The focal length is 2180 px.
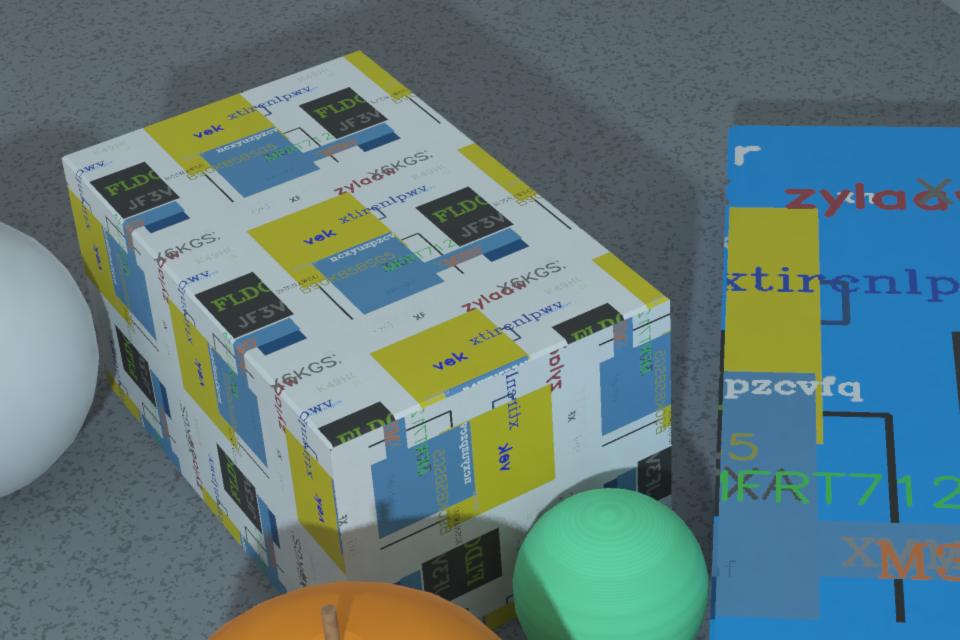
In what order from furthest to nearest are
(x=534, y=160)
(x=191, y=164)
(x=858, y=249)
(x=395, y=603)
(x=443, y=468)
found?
(x=534, y=160), (x=858, y=249), (x=191, y=164), (x=443, y=468), (x=395, y=603)

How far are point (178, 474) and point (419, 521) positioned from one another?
0.097m

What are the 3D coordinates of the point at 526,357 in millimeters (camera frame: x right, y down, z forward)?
(9, 7, 428)

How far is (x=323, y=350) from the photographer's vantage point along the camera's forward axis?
43.3 centimetres

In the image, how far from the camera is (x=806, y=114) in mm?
620

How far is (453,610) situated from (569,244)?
10.3cm

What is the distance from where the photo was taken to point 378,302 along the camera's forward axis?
1.460 ft

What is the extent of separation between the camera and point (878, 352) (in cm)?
49.5

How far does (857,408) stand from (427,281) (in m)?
0.102

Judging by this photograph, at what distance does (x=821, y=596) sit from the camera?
1.424 ft

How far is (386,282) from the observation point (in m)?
0.451

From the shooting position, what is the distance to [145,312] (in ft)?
1.592

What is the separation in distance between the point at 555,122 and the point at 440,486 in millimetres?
215

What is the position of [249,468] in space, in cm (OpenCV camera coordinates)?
(-4.9, 3.1, 46.0)

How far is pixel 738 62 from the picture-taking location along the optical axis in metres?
0.646

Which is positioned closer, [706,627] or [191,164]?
[706,627]

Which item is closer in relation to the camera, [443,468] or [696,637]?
[443,468]
